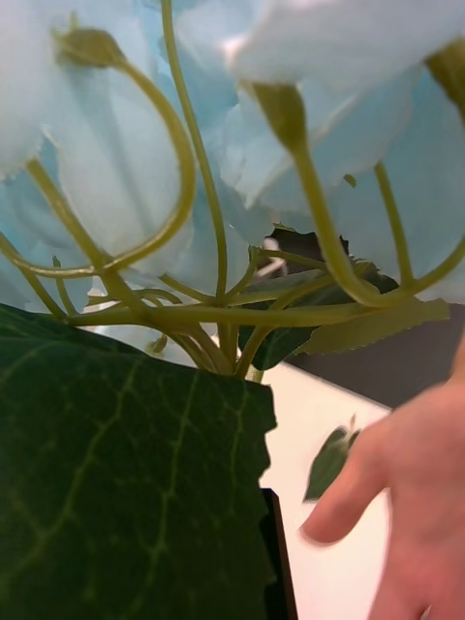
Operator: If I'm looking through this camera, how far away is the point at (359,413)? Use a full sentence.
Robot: The camera is separated from the point at (359,413) by 50.4cm.
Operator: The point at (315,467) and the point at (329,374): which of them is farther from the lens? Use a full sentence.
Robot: Of the point at (315,467) and the point at (329,374), the more remote from the camera is the point at (329,374).
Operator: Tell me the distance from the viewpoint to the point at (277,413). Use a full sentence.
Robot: The camera depth at the point at (277,413) is 56.6cm.
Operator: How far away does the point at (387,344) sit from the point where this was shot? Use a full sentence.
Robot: From the lens, the point at (387,344) is about 57.5cm away.
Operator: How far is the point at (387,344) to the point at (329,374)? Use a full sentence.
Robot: The point at (387,344) and the point at (329,374) sit about 9.8cm from each other.
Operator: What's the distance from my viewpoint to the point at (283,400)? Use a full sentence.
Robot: The camera depth at the point at (283,400) is 57.9cm.
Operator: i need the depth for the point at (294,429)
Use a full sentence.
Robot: The z-distance from the camera to the point at (294,429) is 52.9cm.
